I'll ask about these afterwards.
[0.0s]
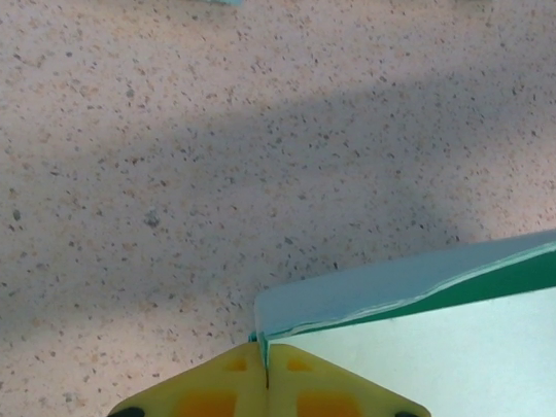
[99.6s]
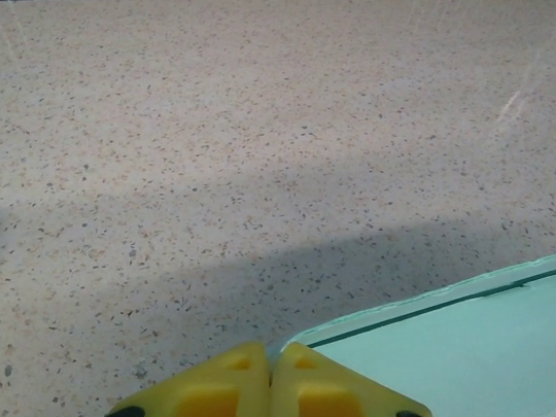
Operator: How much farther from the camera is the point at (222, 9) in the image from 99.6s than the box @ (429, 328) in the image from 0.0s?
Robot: 13.7 inches
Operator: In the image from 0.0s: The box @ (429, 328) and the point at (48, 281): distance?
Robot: 6.7 inches
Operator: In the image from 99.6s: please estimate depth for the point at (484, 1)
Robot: 21.1 inches
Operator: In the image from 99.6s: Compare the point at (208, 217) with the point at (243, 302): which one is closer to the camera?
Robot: the point at (243, 302)
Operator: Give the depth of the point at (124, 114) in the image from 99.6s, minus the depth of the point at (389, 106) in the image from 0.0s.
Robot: 2.5 inches
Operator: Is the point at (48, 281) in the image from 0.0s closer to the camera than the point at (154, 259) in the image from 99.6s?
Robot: yes
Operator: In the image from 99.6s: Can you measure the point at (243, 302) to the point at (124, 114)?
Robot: 7.4 inches
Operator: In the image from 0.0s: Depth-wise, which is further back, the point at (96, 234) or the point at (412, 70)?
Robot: the point at (412, 70)
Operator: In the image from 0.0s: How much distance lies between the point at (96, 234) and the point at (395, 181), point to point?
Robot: 6.7 inches
